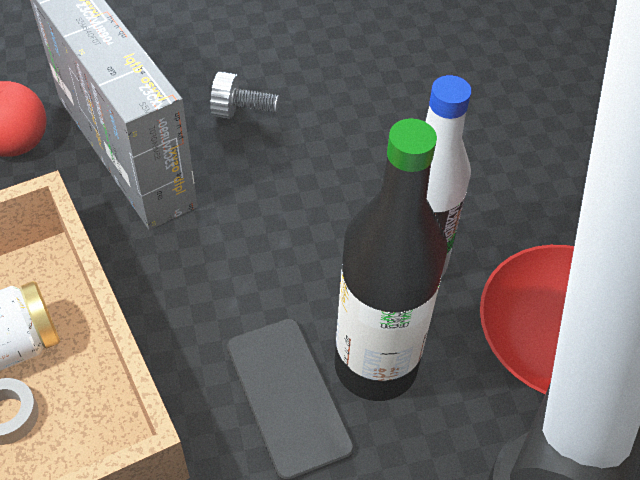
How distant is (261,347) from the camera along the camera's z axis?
0.798 meters

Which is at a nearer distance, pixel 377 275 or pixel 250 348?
pixel 377 275

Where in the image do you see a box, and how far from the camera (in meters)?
[120, 105], 0.767 meters

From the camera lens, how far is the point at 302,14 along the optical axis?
1.077m

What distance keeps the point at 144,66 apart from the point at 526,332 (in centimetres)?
42.4

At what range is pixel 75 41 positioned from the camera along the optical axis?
0.813 meters

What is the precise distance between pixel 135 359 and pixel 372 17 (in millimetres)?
558

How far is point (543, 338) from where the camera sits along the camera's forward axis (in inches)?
32.11

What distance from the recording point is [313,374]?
783 millimetres

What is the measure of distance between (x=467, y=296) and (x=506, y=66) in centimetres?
32.6

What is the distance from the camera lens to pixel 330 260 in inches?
34.07

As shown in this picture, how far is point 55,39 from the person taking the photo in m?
0.852

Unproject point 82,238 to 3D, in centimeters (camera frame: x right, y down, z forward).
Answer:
(-20.9, -0.1, 78.2)

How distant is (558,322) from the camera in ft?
2.710

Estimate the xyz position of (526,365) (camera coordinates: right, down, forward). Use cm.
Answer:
(18.5, 11.3, 79.5)

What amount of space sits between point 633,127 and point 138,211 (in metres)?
0.598

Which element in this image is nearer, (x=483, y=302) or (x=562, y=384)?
(x=562, y=384)

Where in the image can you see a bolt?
[235,97]

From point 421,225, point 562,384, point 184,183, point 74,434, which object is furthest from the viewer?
point 184,183
